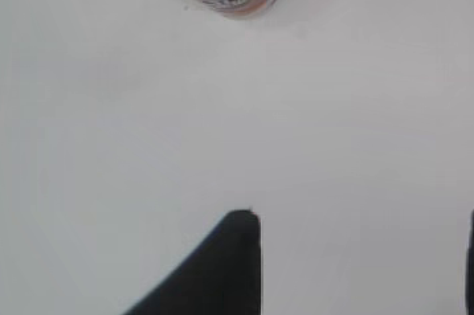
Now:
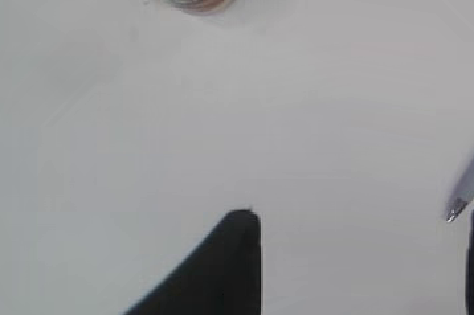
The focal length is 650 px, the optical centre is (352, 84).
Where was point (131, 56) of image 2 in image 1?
[172, 59]
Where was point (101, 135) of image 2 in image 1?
[142, 137]
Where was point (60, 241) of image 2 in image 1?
[102, 241]
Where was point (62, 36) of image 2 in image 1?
[105, 39]
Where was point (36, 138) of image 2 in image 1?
[80, 139]
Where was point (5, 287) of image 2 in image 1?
[50, 285]
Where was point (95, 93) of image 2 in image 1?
[137, 95]
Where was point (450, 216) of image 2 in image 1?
out of view
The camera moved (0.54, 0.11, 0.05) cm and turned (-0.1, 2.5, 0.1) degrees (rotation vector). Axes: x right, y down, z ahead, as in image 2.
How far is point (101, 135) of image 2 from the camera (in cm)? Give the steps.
In image 1: (142, 137)
Lens distortion: small
With the camera's turn undone = (142, 137) rotated by (0.1, -2.5, -0.1) degrees = (110, 137)
Shift in x = 110 - 101 = 9 px, too small to triangulate
Estimated depth ≈ 40.7 cm
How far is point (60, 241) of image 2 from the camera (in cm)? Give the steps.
In image 1: (102, 241)
Lens distortion: small
With the camera's turn undone = (102, 241) rotated by (0.1, -2.5, -0.1) degrees = (69, 243)
Shift in x = 69 - 60 = 9 px, too small to triangulate
Estimated depth ≈ 40.5 cm
